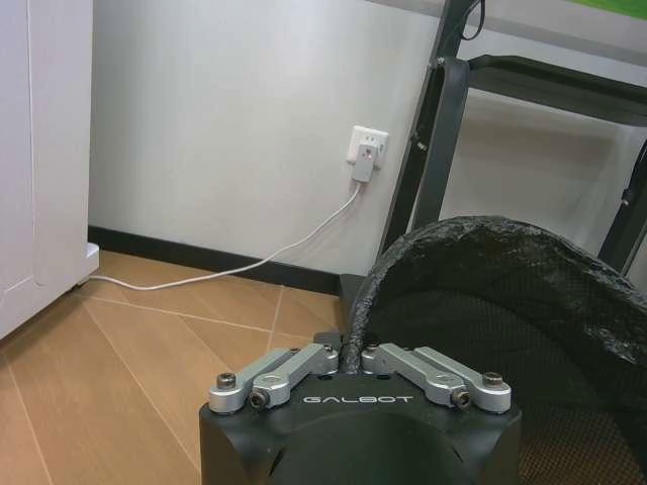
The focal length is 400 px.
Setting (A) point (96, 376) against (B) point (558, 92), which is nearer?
(A) point (96, 376)

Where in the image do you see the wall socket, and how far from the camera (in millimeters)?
(360, 137), 923 millimeters

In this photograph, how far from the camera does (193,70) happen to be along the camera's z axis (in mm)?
884

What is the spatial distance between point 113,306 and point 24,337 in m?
0.160

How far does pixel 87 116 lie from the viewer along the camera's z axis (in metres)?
0.672

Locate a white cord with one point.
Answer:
[253, 266]

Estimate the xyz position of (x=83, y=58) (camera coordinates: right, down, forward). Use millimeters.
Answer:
(-379, -299, 626)

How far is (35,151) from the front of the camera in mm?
554

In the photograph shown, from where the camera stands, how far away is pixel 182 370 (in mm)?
666

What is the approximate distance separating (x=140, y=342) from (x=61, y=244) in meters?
0.213

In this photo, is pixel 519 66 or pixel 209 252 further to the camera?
pixel 209 252

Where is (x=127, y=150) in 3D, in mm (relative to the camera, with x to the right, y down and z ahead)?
(-465, -231, 944)

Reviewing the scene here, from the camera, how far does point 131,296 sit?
84.3 centimetres

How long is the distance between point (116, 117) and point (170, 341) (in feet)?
1.793

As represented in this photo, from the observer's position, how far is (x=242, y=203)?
0.983m

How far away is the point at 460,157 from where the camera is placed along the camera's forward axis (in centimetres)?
94.0

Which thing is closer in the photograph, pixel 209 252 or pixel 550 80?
pixel 550 80

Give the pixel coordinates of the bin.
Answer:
[475, 237]

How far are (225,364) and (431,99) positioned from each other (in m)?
0.625

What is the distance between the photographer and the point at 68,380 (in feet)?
1.943
